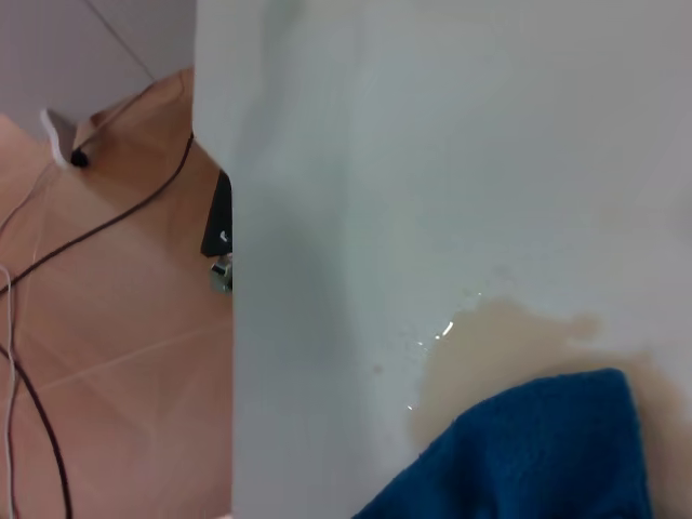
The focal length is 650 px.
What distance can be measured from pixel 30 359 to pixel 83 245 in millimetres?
269

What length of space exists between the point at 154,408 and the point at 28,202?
741 mm

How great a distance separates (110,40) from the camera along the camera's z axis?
1430mm

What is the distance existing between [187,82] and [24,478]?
3.059 ft

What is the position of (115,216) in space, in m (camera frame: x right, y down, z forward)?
(-0.527, -0.098, 1.458)

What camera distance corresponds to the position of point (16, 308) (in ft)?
4.735

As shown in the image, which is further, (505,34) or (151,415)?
(151,415)

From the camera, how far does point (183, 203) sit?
4.597ft

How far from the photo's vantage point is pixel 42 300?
141.9 cm

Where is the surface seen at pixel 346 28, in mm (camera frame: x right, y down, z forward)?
(-4, -119, 338)

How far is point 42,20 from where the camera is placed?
4.392 ft

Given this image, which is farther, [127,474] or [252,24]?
[127,474]

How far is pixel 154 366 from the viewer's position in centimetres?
121.4

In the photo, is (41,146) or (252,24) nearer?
(252,24)

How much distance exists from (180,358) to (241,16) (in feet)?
3.021

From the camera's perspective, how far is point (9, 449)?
125.5 centimetres

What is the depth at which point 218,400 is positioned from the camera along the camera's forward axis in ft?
3.662

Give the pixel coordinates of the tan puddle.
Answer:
[509,346]
